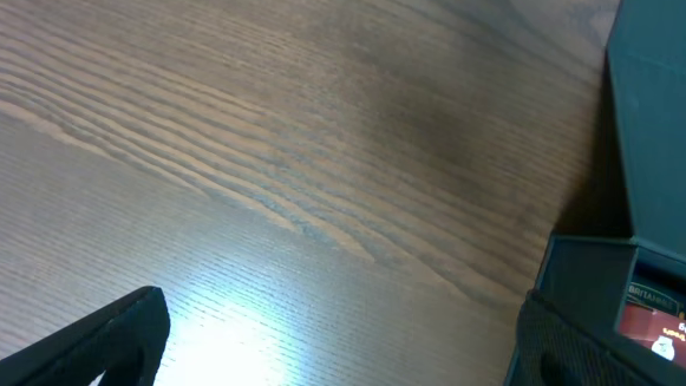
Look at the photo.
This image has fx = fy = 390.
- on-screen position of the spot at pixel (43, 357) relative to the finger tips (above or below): below
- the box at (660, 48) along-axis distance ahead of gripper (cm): 26
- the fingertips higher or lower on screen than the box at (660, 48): lower
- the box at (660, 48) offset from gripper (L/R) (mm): 266 to the right
